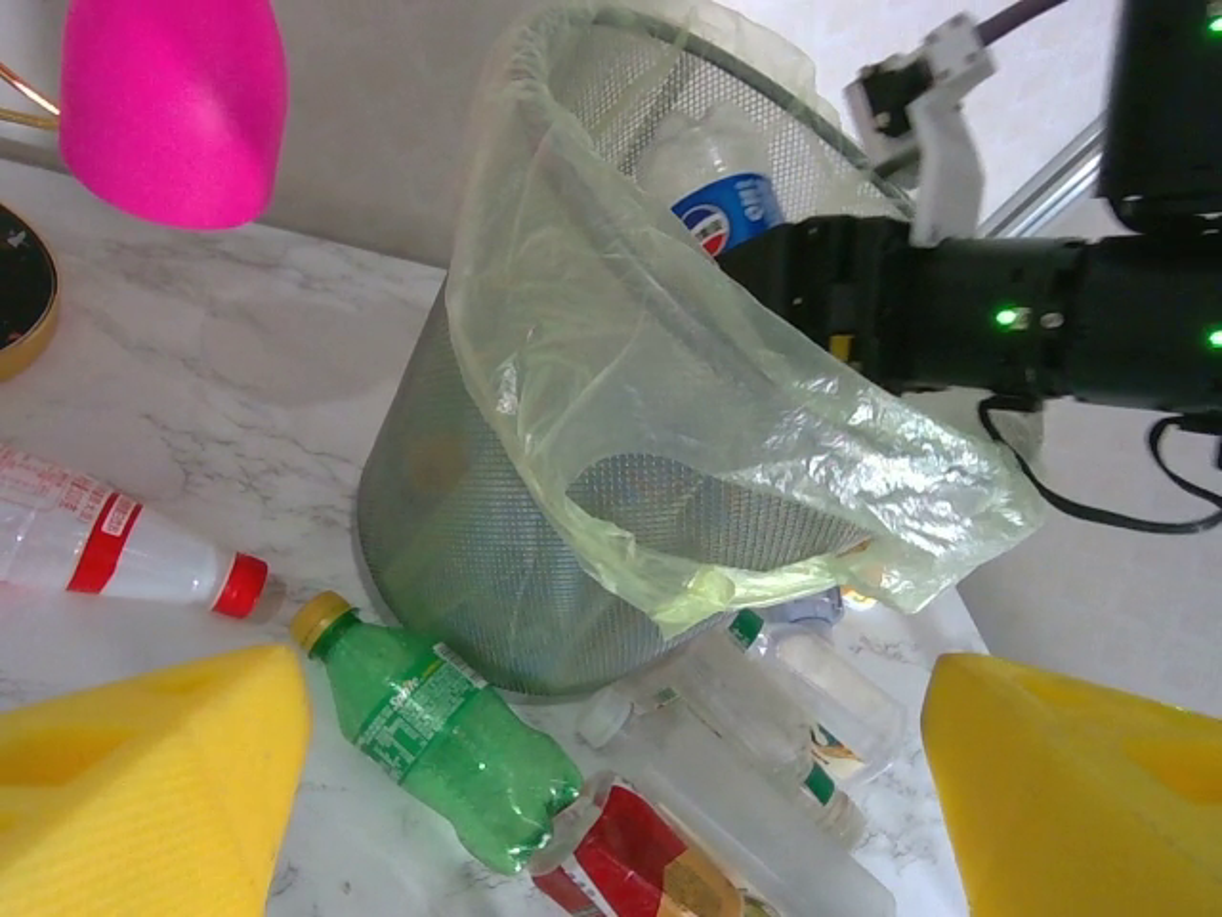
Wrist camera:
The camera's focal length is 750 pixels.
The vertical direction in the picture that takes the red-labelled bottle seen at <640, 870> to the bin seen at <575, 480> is up.
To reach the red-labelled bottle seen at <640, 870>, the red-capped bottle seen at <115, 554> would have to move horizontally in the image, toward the right.
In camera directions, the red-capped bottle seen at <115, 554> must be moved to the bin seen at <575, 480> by 20 centimeters to the right, 3 centimeters up and 5 centimeters back.
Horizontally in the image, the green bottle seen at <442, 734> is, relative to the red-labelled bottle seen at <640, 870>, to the left.
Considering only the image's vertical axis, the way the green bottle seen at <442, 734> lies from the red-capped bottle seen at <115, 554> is down.
